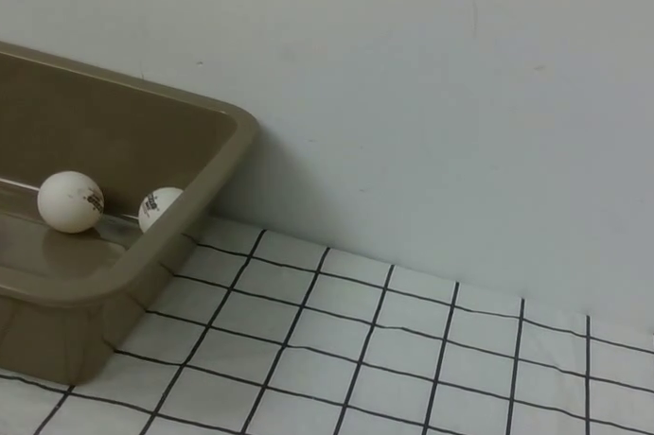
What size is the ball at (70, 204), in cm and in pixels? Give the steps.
Actual size ≈ 3.9 cm
Edges: (70, 171), (70, 233)
Size in pixels = 233 − 171 = 62 px
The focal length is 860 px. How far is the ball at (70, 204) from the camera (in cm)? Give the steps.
Depth = focal length × actual size / size in pixels = 860 × 3.9 / 62 = 54.1 cm
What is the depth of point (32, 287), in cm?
39.0
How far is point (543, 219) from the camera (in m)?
0.569
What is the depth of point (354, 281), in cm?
58.7
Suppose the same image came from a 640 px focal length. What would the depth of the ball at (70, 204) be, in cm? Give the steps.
Depth = focal length × actual size / size in pixels = 640 × 3.9 / 62 = 40.3 cm
